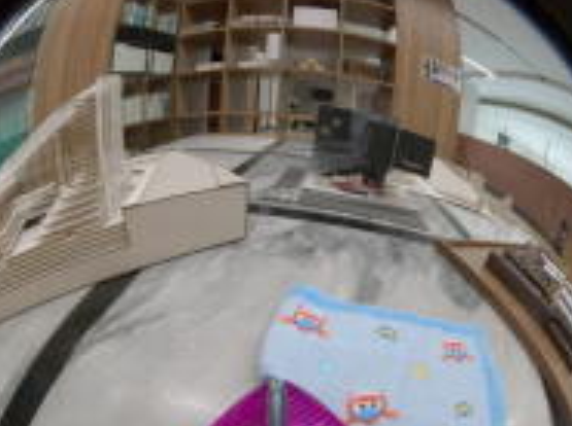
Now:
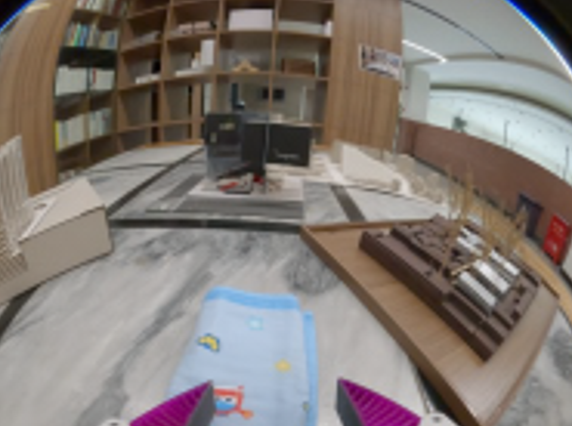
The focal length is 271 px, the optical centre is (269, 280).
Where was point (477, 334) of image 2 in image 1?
[569, 352]
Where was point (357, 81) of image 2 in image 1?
[421, 91]
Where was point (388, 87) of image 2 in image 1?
[449, 100]
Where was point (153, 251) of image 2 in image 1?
[300, 244]
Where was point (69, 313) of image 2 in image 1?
[212, 313]
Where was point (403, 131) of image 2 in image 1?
[453, 144]
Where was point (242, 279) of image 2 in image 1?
[411, 288]
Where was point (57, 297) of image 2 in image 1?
[180, 289]
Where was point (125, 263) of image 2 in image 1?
[270, 255]
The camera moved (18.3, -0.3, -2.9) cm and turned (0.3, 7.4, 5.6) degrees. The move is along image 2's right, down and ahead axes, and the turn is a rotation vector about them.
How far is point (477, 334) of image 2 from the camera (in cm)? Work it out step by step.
Match in image 1: (569, 352)
Lens distortion: too large to triangulate
Estimated depth ≈ 26.2 cm
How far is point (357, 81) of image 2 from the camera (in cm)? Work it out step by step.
Match in image 1: (421, 91)
Lens distortion: too large to triangulate
Estimated depth ≈ 191.7 cm
